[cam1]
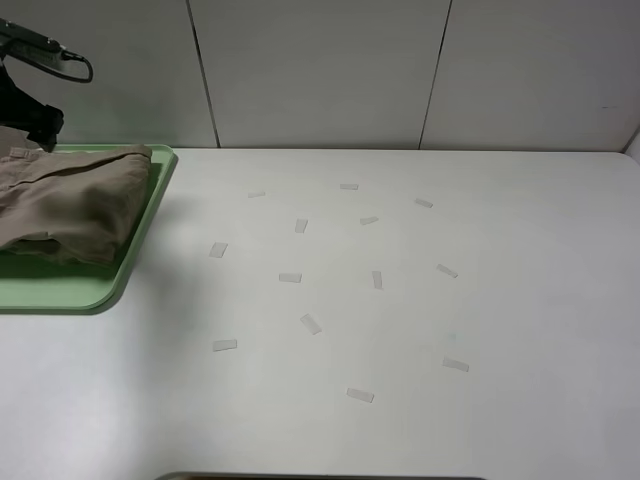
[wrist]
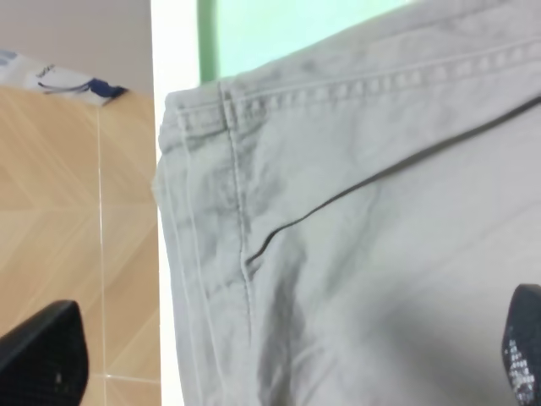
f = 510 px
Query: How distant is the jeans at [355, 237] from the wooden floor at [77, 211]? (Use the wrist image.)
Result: roughly 128.4cm
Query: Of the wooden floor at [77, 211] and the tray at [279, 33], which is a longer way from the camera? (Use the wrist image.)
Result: the wooden floor
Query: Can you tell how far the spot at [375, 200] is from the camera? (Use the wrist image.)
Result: roughly 23.3cm
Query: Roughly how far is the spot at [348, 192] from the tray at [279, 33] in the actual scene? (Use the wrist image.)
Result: roughly 8.9cm
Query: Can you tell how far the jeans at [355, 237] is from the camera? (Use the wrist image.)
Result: roughly 23.5cm
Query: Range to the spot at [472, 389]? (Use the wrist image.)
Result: roughly 21.3cm
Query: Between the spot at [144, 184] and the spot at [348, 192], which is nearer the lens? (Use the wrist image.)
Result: the spot at [348, 192]
